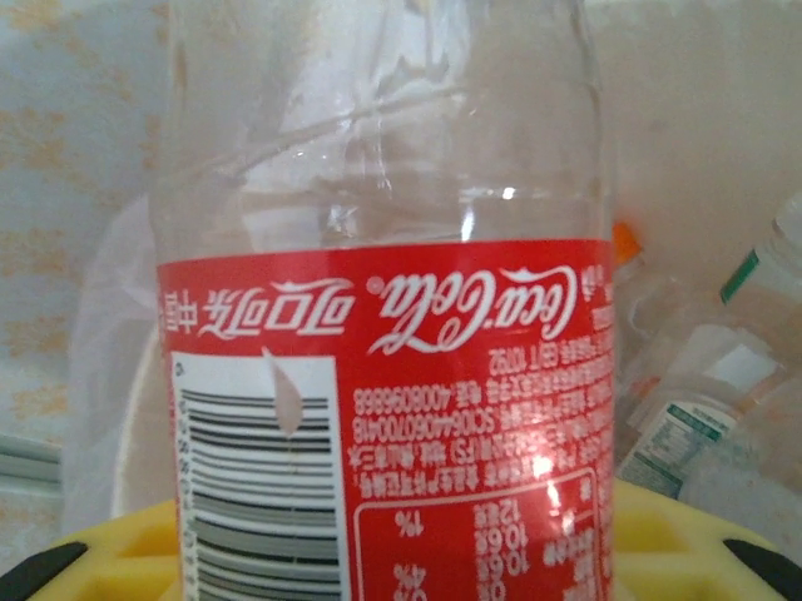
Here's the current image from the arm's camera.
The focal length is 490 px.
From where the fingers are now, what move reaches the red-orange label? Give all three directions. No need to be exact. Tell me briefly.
About 0cm left, 4cm up and 3cm back.

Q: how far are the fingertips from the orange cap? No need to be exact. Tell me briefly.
My estimate: 20cm.

